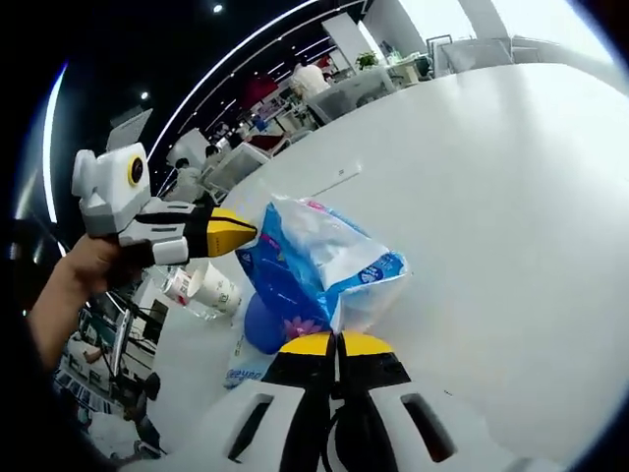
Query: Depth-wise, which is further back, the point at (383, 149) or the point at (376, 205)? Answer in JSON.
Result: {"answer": "point at (383, 149)"}
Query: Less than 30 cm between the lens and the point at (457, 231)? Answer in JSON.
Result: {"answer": true}
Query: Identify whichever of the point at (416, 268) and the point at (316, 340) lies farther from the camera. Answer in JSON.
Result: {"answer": "point at (416, 268)"}
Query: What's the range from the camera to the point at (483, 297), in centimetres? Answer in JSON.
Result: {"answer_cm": 14.5}
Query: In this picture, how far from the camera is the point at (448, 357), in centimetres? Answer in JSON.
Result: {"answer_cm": 13.2}
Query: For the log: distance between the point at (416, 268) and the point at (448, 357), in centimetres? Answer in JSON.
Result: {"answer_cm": 9.8}
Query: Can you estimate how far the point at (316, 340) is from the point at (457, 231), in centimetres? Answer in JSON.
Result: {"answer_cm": 18.9}
